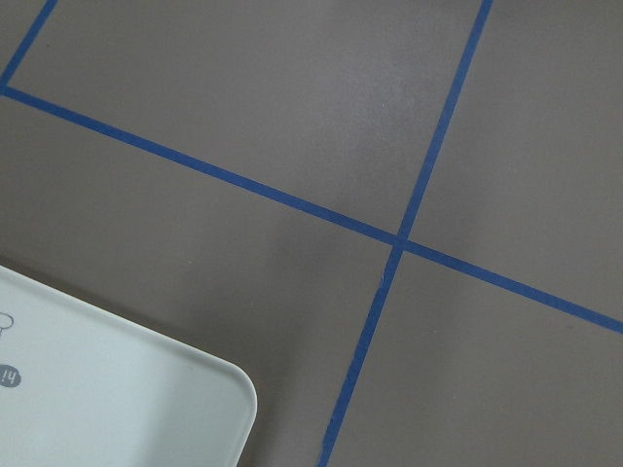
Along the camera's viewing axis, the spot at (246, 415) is 36.6 centimeters out.
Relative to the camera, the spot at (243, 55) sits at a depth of 43.6 centimeters.
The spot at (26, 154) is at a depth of 41.0 centimeters.
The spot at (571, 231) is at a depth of 41.0 centimeters.
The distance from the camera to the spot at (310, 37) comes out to 44.2 centimeters.
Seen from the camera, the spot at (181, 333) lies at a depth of 38.2 centimeters.
